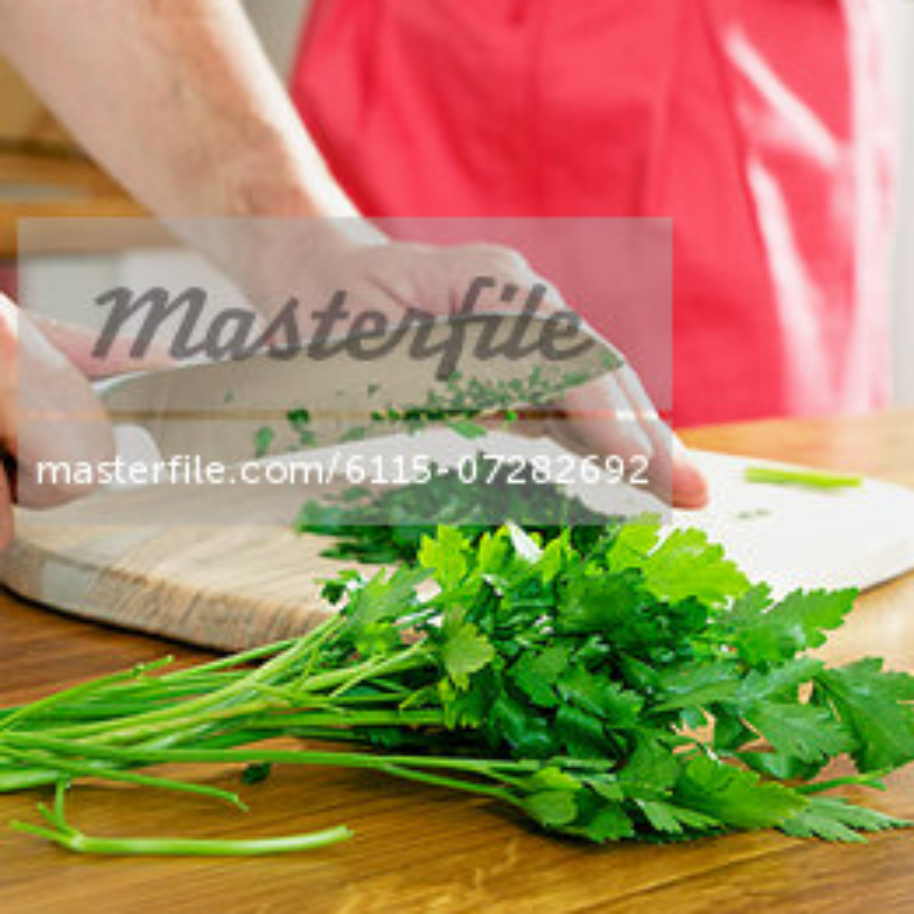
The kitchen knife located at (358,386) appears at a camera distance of 118.8 cm.
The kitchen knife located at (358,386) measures 3.9 cm across.
